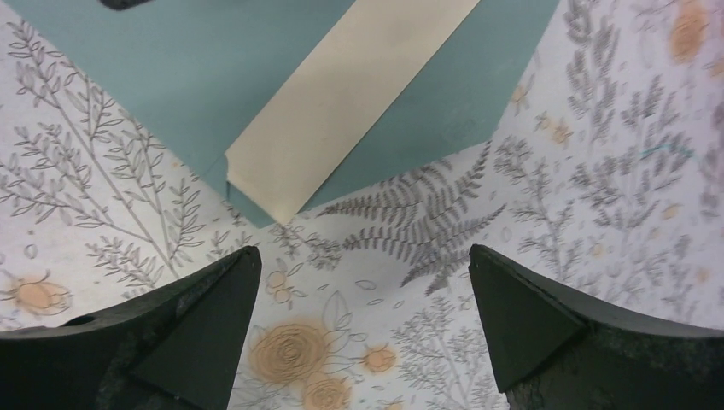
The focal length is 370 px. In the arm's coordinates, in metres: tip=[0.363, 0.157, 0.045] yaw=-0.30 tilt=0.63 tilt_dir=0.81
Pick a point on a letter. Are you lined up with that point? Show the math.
Letter: pixel (341, 102)
Going straight down, the gripper lands at: (338, 219)
Offset right in the image: about 0.003 m
Offset up in the image: about 0.057 m
Image right, in the arm's axes = (cos(yaw), sin(yaw)) = (cos(-0.30), sin(-0.30)) = (0.955, -0.296)
Image up, in the arm's axes = (-sin(yaw), cos(yaw)) = (0.296, 0.955)
Move = offset right * image right + offset up * image up = 0.003 * (0.955, -0.296) + 0.057 * (0.296, 0.955) = (0.020, 0.054) m
New position = tip + move = (0.363, 0.157) + (0.020, 0.054) = (0.383, 0.211) m
Length of the move = sqrt(0.020^2 + 0.054^2) = 0.058 m
Lined up (within 0.02 m)? 0.058 >= 0.02, so no
